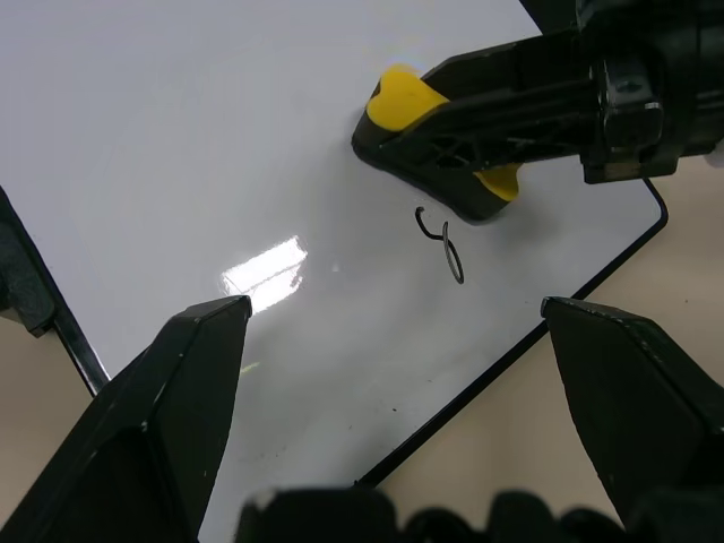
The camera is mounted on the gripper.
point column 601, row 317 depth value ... 8.2cm.
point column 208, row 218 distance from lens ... 15.0cm.
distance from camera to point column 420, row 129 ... 14.6cm.
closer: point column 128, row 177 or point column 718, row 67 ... Point column 718, row 67.
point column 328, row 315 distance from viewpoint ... 15.6cm.
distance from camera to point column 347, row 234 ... 16.8cm.
